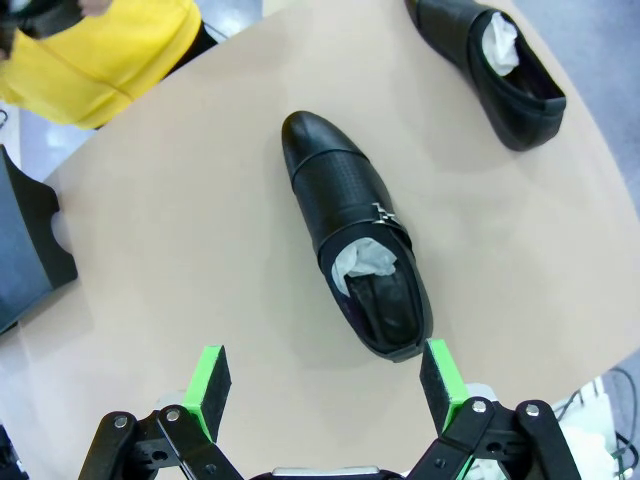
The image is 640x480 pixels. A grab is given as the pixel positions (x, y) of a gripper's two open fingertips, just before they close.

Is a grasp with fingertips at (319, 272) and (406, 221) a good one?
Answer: Yes

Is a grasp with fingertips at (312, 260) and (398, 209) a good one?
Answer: Yes

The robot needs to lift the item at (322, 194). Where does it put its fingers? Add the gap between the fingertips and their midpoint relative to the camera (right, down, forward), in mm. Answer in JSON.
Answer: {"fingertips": [[314, 262], [403, 215]], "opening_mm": 90, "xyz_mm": [34, -7, 321]}

